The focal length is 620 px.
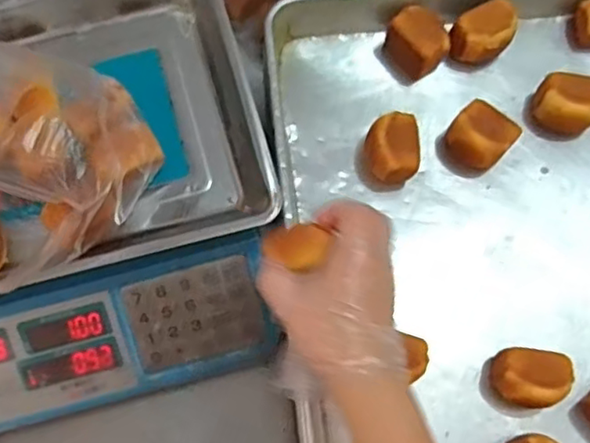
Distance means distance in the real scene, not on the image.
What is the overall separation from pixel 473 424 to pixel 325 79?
1.167ft

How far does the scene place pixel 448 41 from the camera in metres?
0.63

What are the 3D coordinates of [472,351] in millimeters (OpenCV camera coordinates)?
(161, 121, 575)

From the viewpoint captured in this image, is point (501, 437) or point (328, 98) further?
point (328, 98)

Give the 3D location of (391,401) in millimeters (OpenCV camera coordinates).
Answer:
(61, 117, 395)

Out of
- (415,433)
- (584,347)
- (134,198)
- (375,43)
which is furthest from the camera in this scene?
(375,43)

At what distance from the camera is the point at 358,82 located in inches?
25.51

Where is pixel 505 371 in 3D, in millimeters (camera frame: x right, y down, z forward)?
(173, 126, 521)

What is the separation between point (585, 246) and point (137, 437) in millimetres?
472

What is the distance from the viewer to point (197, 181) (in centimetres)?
54.8

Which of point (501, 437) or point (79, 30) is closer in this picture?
point (501, 437)

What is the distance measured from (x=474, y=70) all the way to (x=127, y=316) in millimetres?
420

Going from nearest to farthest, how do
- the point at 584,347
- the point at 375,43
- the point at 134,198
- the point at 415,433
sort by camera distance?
the point at 415,433 → the point at 134,198 → the point at 584,347 → the point at 375,43

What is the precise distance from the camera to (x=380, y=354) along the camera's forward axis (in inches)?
16.14

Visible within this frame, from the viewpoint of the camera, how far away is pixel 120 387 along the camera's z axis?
1.839ft

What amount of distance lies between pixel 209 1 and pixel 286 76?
0.332 ft

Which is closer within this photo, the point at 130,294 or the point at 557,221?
the point at 130,294

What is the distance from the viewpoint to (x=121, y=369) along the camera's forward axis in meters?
0.56

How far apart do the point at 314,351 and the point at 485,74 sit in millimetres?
379

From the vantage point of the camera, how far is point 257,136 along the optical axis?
0.54 metres

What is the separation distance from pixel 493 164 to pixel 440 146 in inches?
2.06

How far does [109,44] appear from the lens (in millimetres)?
602

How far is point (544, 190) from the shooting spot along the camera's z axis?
633 millimetres
